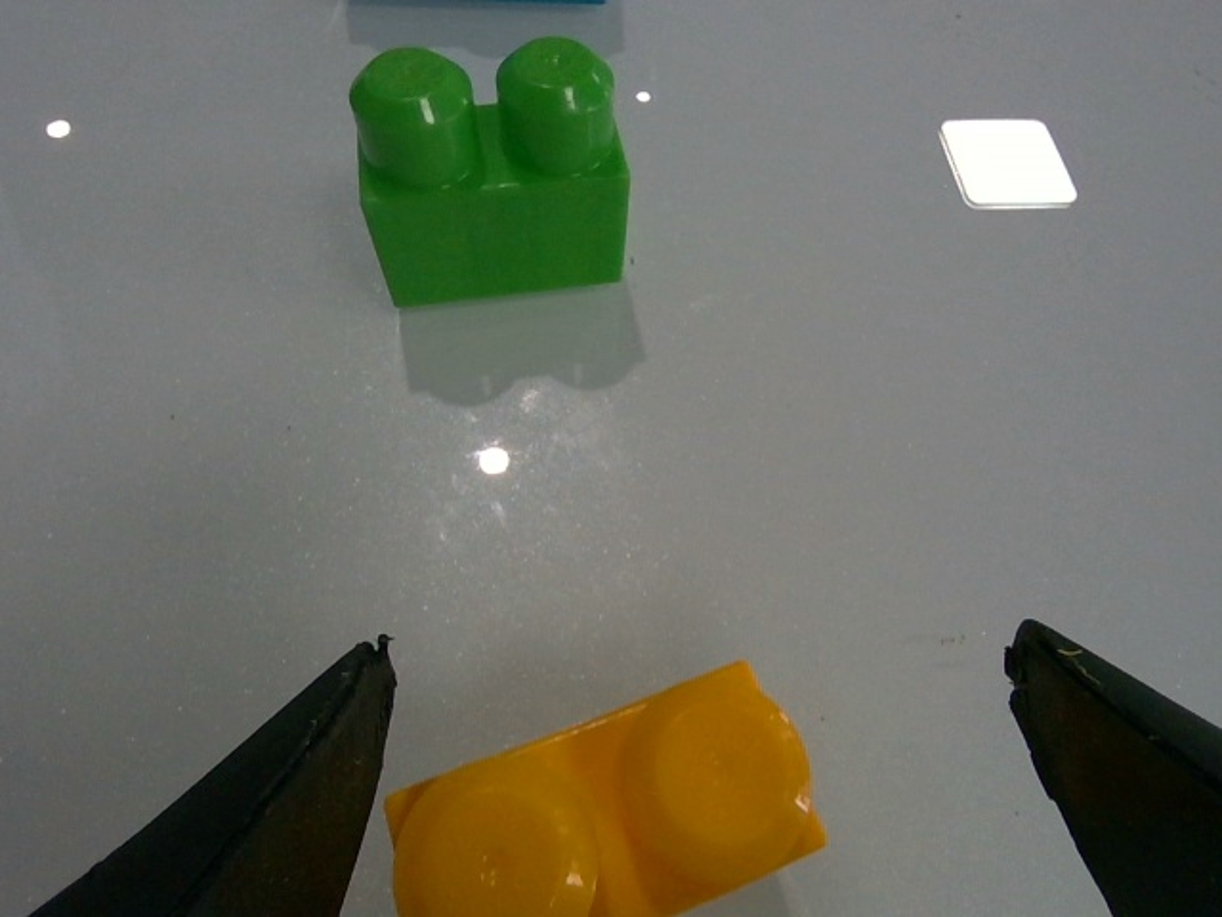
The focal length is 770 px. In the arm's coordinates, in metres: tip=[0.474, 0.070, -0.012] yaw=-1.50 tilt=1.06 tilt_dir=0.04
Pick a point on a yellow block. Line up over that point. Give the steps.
Yellow block: pixel (611, 805)
Where the gripper would land: (657, 673)
Gap right in the image: about -0.007 m
Gap up in the image: about -0.020 m
Image right, in the arm's axes = (cos(yaw), sin(yaw)) = (cos(-1.50), sin(-1.50)) = (0.071, -0.997)
Image up, in the arm's axes = (-sin(yaw), cos(yaw)) = (0.997, 0.071)
Move = gap right * image right + gap up * image up = -0.007 * (0.071, -0.997) + (-0.020) * (0.997, 0.071) = (-0.020, 0.006) m
Goal = tip + move = (0.474, 0.070) + (-0.020, 0.006) = (0.454, 0.076) m
Length of the move = sqrt((-0.020)^2 + 0.006^2) = 0.021 m
Already lined up (within 0.02 m)? 0.021 >= 0.02, so no
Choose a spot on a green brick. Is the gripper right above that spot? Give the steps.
Green brick: pixel (491, 170)
Where the gripper would land: (657, 673)
Gap right in the image: about -0.037 m
Gap up in the image: about 0.115 m
Image right, in the arm's axes = (cos(yaw), sin(yaw)) = (cos(-1.50), sin(-1.50)) = (0.071, -0.997)
Image up, in the arm's axes = (-sin(yaw), cos(yaw)) = (0.997, 0.071)
Move = gap right * image right + gap up * image up = -0.037 * (0.071, -0.997) + 0.115 * (0.997, 0.071) = (0.112, 0.045) m
Goal = tip + move = (0.474, 0.070) + (0.112, 0.045) = (0.586, 0.115) m
Length of the move = sqrt(0.112^2 + 0.045^2) = 0.121 m
Lined up (within 0.02 m)? 0.121 >= 0.02, so no
